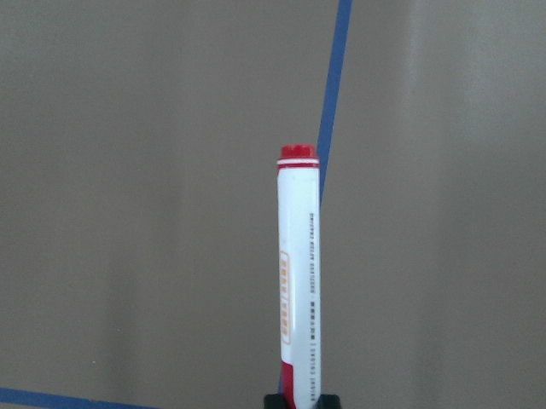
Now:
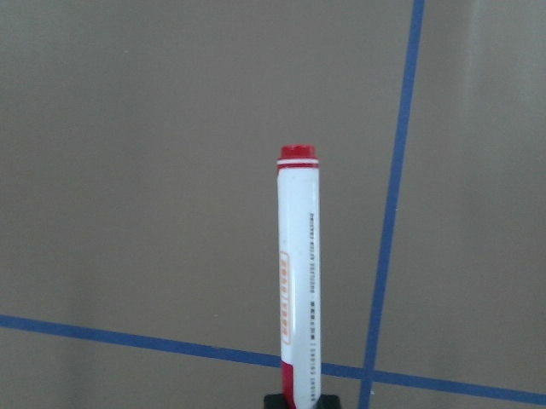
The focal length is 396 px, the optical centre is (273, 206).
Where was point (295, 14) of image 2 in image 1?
out of view
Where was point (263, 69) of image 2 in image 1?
[139, 63]
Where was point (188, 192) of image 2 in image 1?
[46, 213]
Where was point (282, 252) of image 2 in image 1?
moved
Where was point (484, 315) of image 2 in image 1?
[409, 357]
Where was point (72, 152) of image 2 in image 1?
out of view
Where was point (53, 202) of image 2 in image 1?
out of view
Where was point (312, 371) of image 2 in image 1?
moved
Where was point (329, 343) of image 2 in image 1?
[221, 395]
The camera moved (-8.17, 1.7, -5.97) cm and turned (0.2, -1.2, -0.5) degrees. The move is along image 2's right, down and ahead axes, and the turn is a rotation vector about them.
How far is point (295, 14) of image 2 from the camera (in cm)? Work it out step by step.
In image 1: out of view, so can't triangulate
Depth ≈ 35.3 cm
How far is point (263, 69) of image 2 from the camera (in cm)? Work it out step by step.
In image 1: (139, 63)
Lens distortion: small
Without the rotation = (139, 63) rotated by (-0.2, 1.2, 0.5) degrees = (150, 64)
Parallax in x = 150 − 263 = -113 px
Pixels from centre = 150 − 273 = -123 px
Depth = (focal length × move right − pixels from centre × move ahead) ÷ parallax = (396 × (-8.17) − (-123) × (-5.97)) ÷ (-113) = (-3235.32 − 734.31) ÷ (-113) = -3969.63 ÷ (-113) = 35.1 cm
